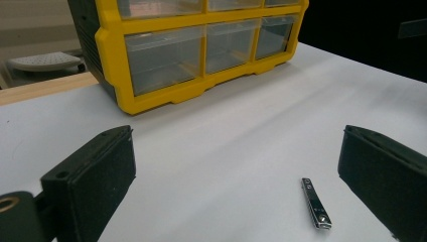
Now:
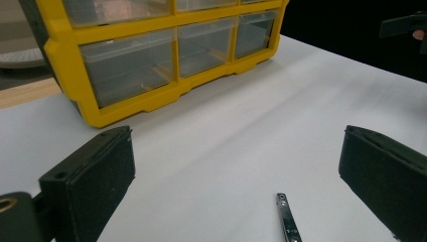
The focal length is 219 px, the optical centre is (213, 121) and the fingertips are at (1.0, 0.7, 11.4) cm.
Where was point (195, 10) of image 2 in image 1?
[223, 10]
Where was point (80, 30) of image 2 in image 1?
[126, 22]
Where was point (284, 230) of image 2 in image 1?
[311, 209]
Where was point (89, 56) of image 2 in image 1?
[131, 46]
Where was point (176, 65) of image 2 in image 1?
[203, 61]
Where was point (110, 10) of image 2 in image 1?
[144, 9]
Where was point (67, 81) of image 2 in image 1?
[111, 65]
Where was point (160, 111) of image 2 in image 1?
[186, 103]
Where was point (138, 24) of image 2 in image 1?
[174, 20]
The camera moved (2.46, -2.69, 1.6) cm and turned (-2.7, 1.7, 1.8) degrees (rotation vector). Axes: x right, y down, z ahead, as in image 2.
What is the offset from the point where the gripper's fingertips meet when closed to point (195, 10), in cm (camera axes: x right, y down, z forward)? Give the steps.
Same point in image 1: (223, 10)
Lens distortion: small
With the camera's turn undone = (223, 10) rotated by (2.7, -1.7, -1.8) degrees = (213, -3)
Parallax in x = 213 − 195 = 18 px
Pixels from centre = 213 − 213 = 0 px
Depth = (focal length × move right − pixels from centre × move ahead) / parallax = (219 × 2.46 − 0 × 1.6) / 18 = (538.74 − 0) / 18 = 538.74 / 18 = 29.9 cm
Right of the camera = (x − centre x) × depth / focal length = (195 − 213) × 29.9 / 219 = -2.5 cm
Down from the camera = (y − centre y) × depth / focal length = (10 − 121) × 29.9 / 219 = -15.2 cm
From the fingertips = (right, down, depth) − fingertips = (-2.5, -15.2, 29.9) − (1.0, 0.7, 11.4) = (-3.5, -15.9, 18.5) cm
If I closed now, would that point be between the fingertips? no
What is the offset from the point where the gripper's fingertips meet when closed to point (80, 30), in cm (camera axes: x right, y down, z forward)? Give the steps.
Same point in image 1: (126, 22)
Lens distortion: small
With the camera's turn undone = (126, 22) rotated by (2.7, -1.7, -1.8) degrees = (113, 11)
Parallax in x = 113 − 80 = 33 px
Pixels from centre = 113 − 213 = -100 px
Depth = (focal length × move right − pixels from centre × move ahead) / parallax = (219 × 2.46 − (-100) × 1.6) / 33 = (538.74 − (-160)) / 33 = 698.74 / 33 = 21.2 cm
Right of the camera ≈ -13.1 cm
Down from the camera ≈ -8.8 cm
From the fingertips = (right, down, depth) − fingertips = (-13.1, -8.8, 21.2) − (1.0, 0.7, 11.4) = (-14.1, -9.5, 9.8) cm
If I closed now, would that point be between the fingertips? no
